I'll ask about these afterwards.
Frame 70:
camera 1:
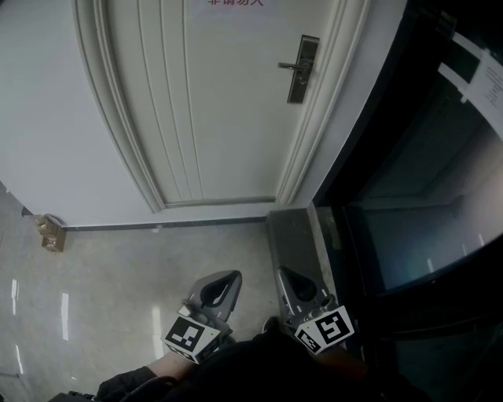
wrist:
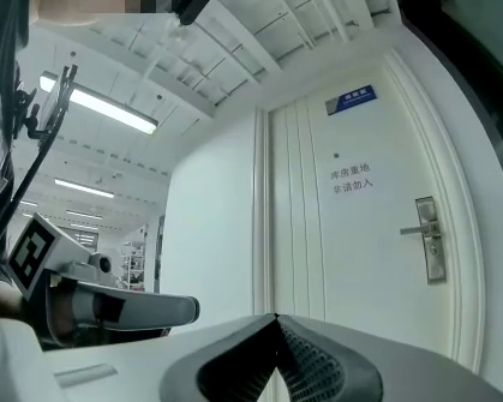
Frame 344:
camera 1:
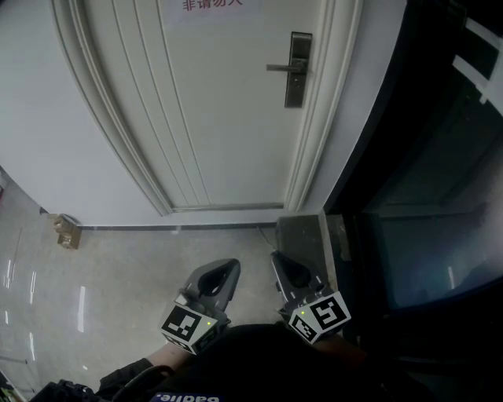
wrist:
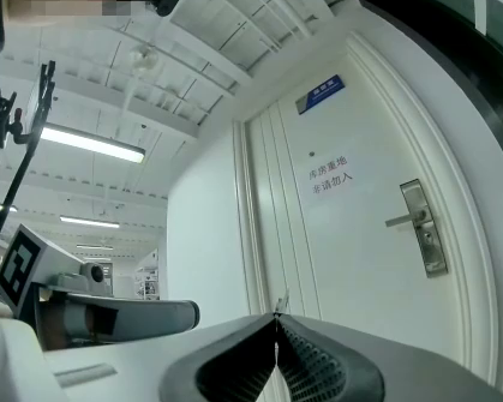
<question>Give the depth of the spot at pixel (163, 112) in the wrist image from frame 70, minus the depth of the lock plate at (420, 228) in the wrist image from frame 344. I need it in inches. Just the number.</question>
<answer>59.6</answer>
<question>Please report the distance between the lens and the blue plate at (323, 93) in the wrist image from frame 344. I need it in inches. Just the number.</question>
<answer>35.5</answer>
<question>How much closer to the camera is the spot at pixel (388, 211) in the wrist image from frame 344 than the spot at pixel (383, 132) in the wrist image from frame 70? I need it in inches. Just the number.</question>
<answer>7.8</answer>
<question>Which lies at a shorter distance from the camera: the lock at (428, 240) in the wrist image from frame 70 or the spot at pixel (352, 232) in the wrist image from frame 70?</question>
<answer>lock at (428, 240) in the wrist image from frame 70</answer>
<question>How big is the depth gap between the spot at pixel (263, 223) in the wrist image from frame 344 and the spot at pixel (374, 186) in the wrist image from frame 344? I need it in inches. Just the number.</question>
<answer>14.8</answer>
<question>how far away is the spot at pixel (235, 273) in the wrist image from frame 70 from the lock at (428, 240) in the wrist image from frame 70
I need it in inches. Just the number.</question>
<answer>37.8</answer>
